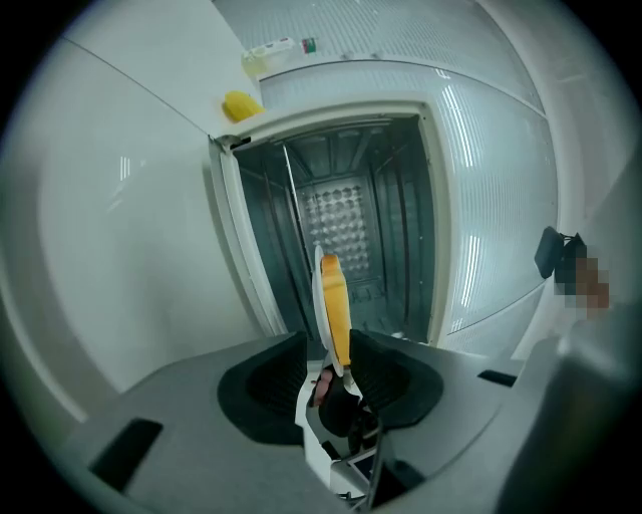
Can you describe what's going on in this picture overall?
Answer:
A wide-angle view looks past dark gripper fingers holding a flat object with a white side and an orange-yellow side. Ahead is an open, dark, box-like compartment with metallic-looking walls, surrounded by white and pale panels. A yellow item and a clear container sit near the top, and part of the right side is pixelated.
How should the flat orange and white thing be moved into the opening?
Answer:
Keep it upright and clear of the frame.
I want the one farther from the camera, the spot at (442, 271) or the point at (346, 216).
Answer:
point at (346, 216)
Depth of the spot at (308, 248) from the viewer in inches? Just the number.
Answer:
16.0
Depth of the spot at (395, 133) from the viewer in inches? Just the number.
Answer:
5.8
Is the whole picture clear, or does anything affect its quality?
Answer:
It has strong fisheye distortion with dark corners, and a small patch on the right is pixelated.
